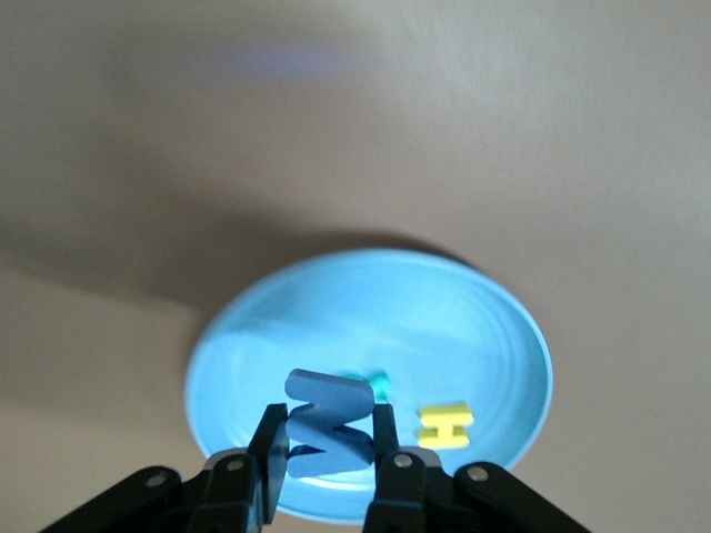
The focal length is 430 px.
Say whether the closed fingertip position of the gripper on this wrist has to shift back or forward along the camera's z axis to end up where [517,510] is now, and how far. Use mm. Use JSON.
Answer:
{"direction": "back", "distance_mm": 69}

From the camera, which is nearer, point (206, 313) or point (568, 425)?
point (206, 313)

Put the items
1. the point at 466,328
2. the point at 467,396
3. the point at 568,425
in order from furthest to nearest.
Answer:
the point at 568,425 > the point at 467,396 > the point at 466,328

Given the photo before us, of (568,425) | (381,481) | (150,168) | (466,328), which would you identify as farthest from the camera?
(568,425)

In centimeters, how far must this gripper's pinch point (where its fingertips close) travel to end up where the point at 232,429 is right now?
11.1

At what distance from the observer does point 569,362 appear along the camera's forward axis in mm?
258

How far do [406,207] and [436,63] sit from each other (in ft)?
0.206

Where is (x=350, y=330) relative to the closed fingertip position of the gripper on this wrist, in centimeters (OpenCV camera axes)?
(0.7, -2.7, 6.7)

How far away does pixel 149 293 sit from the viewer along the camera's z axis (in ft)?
0.716

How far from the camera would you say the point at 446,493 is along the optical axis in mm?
109

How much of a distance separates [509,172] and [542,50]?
0.052 m

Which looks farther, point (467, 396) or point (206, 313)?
point (467, 396)

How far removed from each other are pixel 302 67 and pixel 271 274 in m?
0.098

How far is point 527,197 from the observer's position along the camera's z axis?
0.677 feet

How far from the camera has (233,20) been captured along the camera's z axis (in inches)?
6.48

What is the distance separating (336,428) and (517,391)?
0.147 meters

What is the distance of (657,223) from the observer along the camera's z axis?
218 millimetres

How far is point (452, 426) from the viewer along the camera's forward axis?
0.269m

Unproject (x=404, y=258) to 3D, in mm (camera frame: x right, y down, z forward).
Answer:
(20, -4, 188)

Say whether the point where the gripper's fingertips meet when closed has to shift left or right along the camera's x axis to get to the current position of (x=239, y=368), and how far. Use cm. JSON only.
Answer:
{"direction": "left", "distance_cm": 5.3}

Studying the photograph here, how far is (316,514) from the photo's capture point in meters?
0.274

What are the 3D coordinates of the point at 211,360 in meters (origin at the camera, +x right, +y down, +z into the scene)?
(-0.074, 0.047, 0.218)

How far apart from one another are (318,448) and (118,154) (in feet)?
0.486

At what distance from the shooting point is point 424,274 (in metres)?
0.215

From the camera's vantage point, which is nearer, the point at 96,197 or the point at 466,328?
the point at 96,197

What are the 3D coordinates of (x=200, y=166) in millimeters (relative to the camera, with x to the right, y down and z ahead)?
(-70, -45, 190)

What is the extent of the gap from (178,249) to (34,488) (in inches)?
8.39
